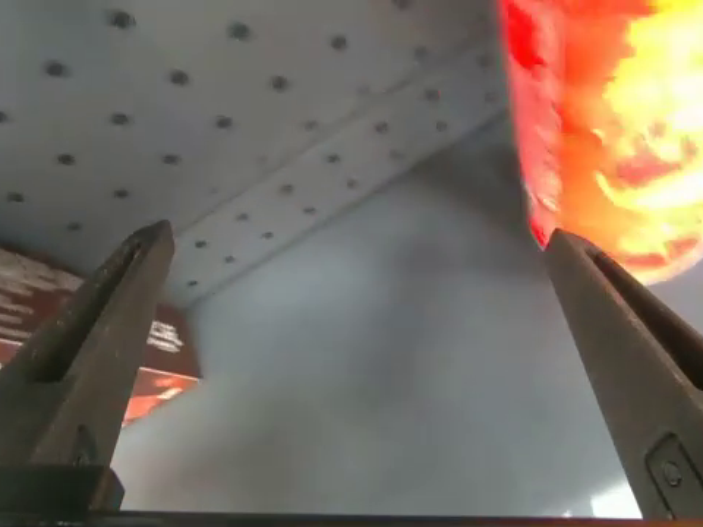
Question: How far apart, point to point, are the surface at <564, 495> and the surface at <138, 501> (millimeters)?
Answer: 187

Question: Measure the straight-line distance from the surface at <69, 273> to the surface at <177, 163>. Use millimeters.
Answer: 75

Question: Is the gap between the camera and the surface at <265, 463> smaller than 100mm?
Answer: no

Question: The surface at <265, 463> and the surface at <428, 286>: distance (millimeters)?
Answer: 105

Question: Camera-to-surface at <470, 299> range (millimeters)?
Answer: 200

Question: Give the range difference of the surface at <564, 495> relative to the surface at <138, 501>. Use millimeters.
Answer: -57

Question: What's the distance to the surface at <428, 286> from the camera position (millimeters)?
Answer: 209

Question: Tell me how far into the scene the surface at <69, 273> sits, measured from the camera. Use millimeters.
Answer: 207

